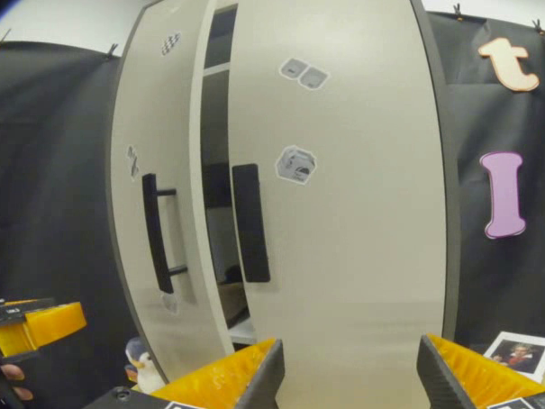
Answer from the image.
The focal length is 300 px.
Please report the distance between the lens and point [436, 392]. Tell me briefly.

Looks like 0.084 meters.

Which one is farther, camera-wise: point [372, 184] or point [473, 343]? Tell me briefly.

I'd go with point [473, 343].

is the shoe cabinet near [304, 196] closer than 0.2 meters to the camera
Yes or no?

no

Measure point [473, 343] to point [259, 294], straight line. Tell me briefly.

Roughly 0.906 meters in a straight line.

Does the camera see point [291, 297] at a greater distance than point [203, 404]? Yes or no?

yes

